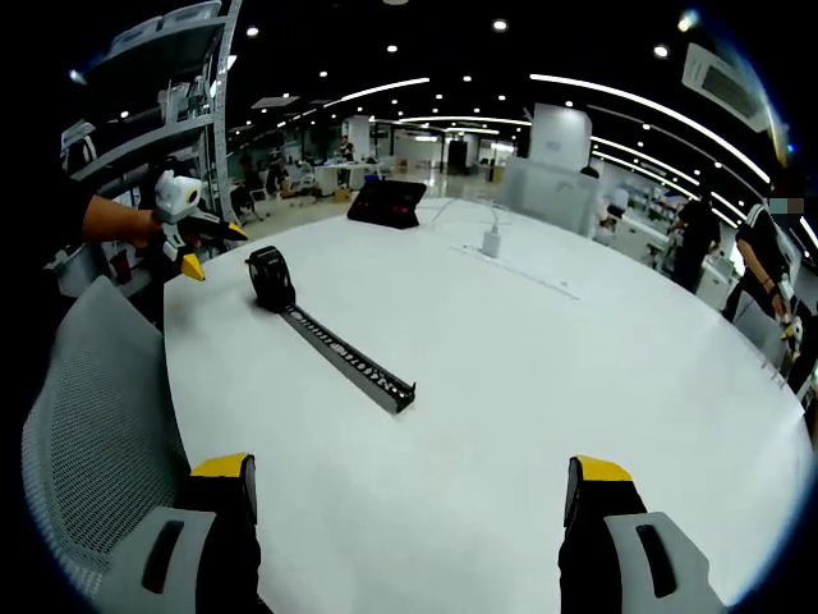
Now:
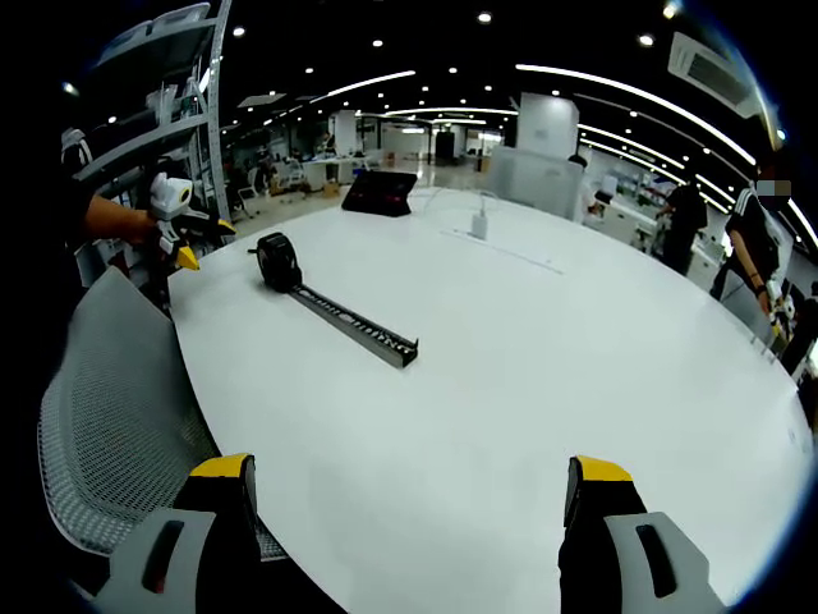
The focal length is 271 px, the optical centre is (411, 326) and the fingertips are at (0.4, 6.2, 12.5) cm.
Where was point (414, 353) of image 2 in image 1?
[410, 398]
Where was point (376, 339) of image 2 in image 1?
[369, 378]
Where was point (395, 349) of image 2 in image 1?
[389, 392]
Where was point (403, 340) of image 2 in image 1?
[399, 382]
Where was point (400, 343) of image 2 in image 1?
[396, 385]
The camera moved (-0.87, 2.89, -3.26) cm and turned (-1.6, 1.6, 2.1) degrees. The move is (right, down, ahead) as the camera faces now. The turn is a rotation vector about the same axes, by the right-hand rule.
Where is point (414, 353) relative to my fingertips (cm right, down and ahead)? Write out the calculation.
Same point in image 1: (410, 398)
Lens distortion: small
Without the rotation = (410, 398) rotated by (1.6, -1.6, -2.1) degrees = (405, 390)
Shift in y = 390 − 353 = 37 px
Pixels from centre = 390 − 326 = 64 px
Depth = (focal length × move down − pixels from centre × move ahead) / shift = (271 × 2.89 − 64 × (-3.26)) / 37 = (783.19 − (-208.64)) / 37 = 991.83 / 37 = 26.8 cm
Right of the camera = (x − centre x) × depth / focal length = (414 − 411) × 26.8 / 271 = 0.3 cm
Down from the camera = (y − centre y) × depth / focal length = (353 − 326) × 26.8 / 271 = 2.7 cm
From the fingertips = (right, down, depth) − fingertips = (0.3, 2.7, 26.8) − (0.4, 6.2, 12.5) = (-0.1, -3.5, 14.3) cm
Would the fingertips close on that exact spot? no
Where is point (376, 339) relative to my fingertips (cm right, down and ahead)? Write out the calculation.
Same point in image 1: (369, 378)
Lens distortion: small
Without the rotation = (369, 378) rotated by (1.6, -1.6, -2.1) degrees = (363, 372)
Shift in y = 372 − 339 = 33 px
Pixels from centre = 372 − 326 = 46 px
Depth = (focal length × move down − pixels from centre × move ahead) / shift = (271 × 2.89 − 46 × (-3.26)) / 33 = (783.19 − (-149.96)) / 33 = 933.15 / 33 = 28.3 cm
Right of the camera = (x − centre x) × depth / focal length = (376 − 411) × 28.3 / 271 = -3.7 cm
Down from the camera = (y − centre y) × depth / focal length = (339 − 326) × 28.3 / 271 = 1.4 cm
From the fingertips = (right, down, depth) − fingertips = (-3.7, 1.4, 28.3) − (0.4, 6.2, 12.5) = (-4.1, -4.8, 15.8) cm
Would the fingertips close on that exact spot? no
